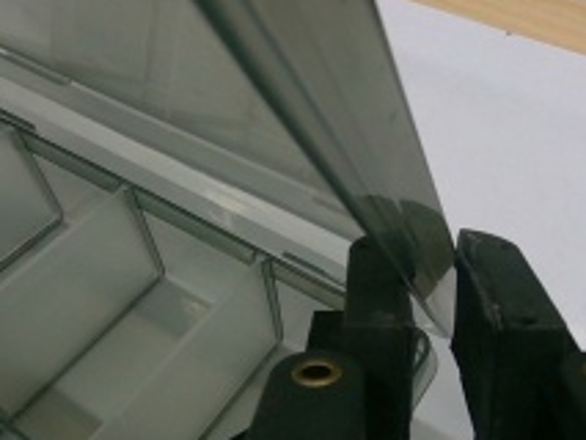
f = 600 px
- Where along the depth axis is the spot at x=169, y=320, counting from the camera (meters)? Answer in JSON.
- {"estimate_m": 0.193}
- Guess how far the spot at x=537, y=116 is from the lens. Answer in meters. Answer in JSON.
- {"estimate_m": 0.247}
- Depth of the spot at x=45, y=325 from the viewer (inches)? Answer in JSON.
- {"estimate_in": 6.8}
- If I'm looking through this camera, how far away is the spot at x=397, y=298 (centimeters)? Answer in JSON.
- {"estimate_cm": 8.3}
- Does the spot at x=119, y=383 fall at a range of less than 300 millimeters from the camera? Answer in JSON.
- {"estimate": true}
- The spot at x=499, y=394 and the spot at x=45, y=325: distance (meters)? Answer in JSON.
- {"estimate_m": 0.136}
